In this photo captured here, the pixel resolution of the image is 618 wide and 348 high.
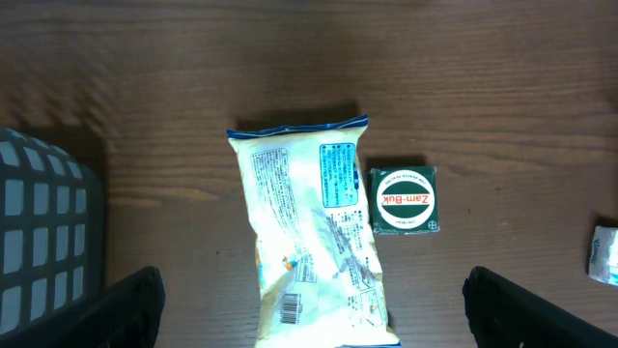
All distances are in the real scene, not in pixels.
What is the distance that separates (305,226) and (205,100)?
174mm

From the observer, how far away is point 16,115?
332 millimetres

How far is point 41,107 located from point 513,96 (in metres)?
0.507

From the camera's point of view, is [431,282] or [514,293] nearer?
[514,293]

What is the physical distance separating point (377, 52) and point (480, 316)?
1.009ft

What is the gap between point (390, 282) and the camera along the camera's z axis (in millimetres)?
313

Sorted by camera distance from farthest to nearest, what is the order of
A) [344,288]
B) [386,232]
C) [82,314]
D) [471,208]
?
[471,208], [386,232], [344,288], [82,314]

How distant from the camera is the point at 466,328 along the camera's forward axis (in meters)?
0.308

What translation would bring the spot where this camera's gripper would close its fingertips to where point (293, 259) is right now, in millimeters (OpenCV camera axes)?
(-16, 42, 186)

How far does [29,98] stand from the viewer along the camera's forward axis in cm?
33.4

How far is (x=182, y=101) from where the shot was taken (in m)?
0.333

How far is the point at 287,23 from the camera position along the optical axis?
34.2 centimetres

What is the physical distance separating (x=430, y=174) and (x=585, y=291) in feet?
0.654

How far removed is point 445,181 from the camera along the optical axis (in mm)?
323

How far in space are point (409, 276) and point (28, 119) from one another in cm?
43.3

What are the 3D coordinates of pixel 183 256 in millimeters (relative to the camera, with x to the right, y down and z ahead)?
(-129, 83, 316)

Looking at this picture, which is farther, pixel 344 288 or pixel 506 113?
pixel 506 113

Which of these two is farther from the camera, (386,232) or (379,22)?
(379,22)

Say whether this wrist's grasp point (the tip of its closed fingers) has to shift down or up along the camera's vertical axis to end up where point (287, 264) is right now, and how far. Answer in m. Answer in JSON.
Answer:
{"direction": "down", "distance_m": 0.047}

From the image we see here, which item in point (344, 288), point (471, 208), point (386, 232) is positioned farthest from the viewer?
point (471, 208)

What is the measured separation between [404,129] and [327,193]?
0.368ft

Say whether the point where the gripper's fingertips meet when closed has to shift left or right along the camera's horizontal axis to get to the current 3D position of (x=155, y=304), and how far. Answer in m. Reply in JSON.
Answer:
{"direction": "left", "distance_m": 0.045}

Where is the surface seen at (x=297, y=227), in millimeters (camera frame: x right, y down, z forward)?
(-12, 47, 278)

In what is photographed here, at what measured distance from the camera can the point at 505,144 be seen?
0.328 metres

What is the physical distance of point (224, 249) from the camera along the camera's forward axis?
31.7cm

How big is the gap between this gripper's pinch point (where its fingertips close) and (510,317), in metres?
0.052

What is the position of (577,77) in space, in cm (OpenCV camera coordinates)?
(28.8, -10.4, 33.5)
